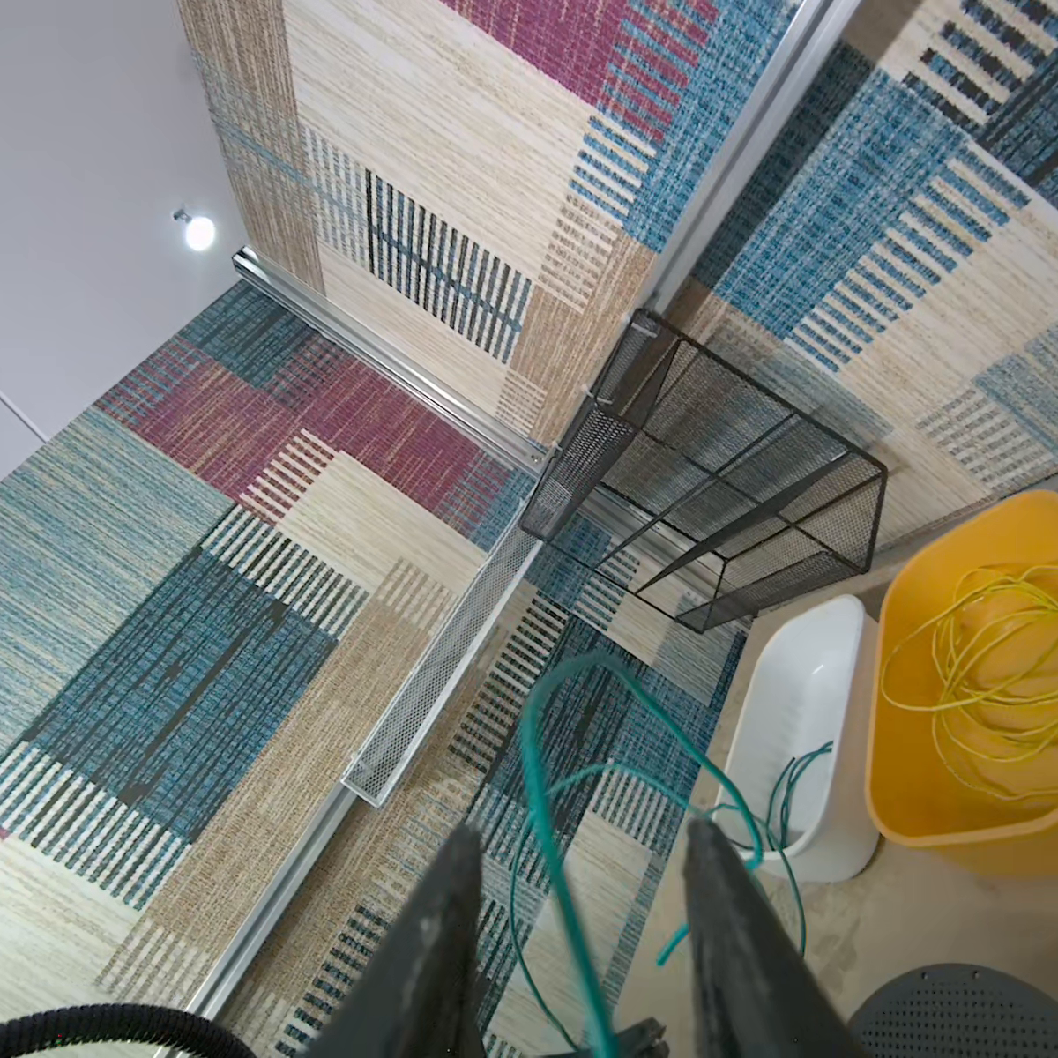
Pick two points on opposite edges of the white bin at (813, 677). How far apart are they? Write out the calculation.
Actual size ~ 25.3 cm
Opposite edges: (799, 614), (802, 881)
Size in pixels = sqrt((802 - 799)**2 + (881 - 614)**2) = 267 px
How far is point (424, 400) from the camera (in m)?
0.94
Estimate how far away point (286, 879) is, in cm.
67.1
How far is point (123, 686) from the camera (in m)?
0.70
